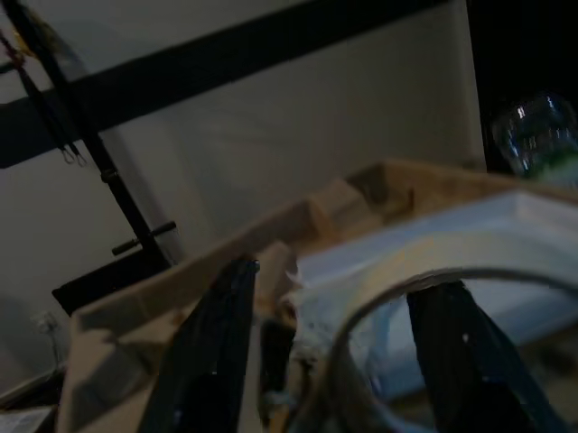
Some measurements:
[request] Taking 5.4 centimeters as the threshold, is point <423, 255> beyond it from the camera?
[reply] Yes.
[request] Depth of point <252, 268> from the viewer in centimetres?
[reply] Around 9.7 centimeters.
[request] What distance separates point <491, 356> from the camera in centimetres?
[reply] Around 6.9 centimeters.
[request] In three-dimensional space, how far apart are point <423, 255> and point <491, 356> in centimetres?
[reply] Around 2.6 centimeters.
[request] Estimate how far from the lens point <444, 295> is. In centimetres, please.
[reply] Around 7.9 centimeters.
